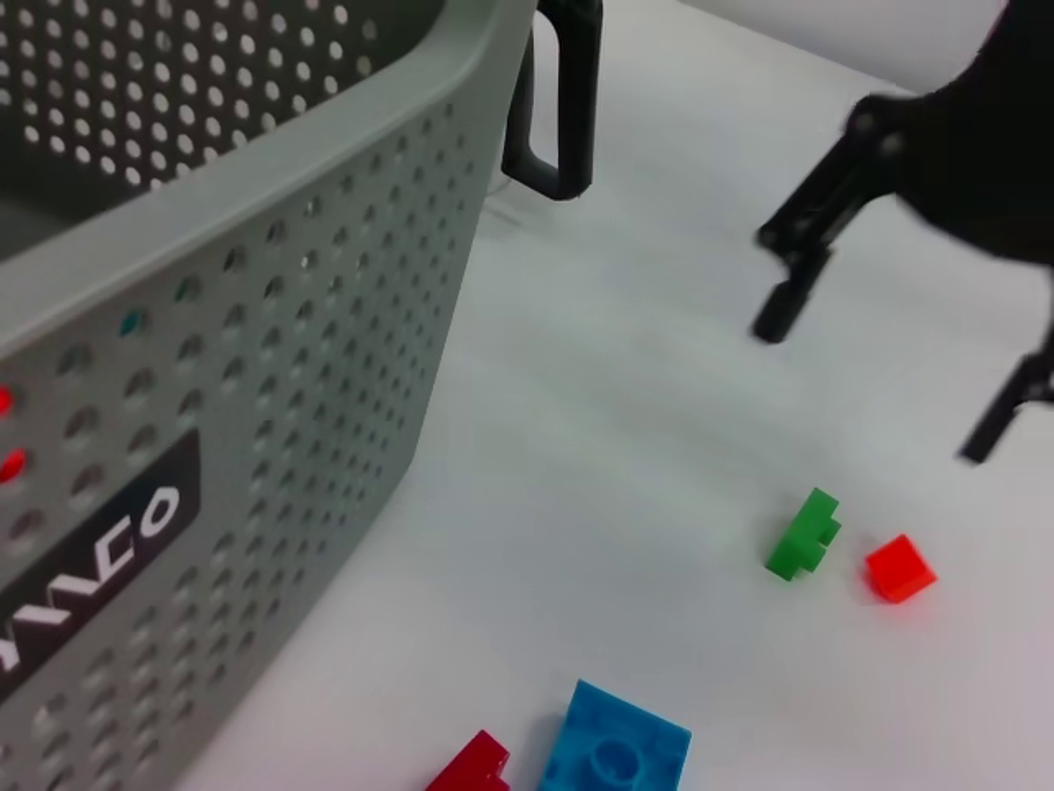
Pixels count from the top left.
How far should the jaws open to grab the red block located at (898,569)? 0.7 in
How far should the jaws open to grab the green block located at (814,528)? 0.6 in
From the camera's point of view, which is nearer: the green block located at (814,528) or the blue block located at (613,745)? the blue block
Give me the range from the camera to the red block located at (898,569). 12.7 in
